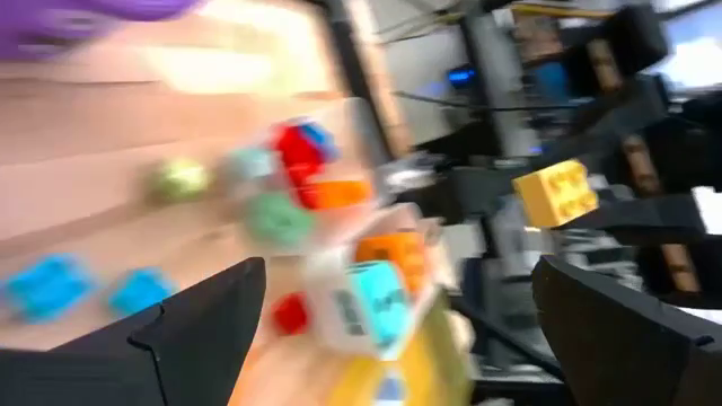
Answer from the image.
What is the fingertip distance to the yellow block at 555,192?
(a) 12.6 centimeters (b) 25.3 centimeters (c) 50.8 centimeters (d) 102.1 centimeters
a
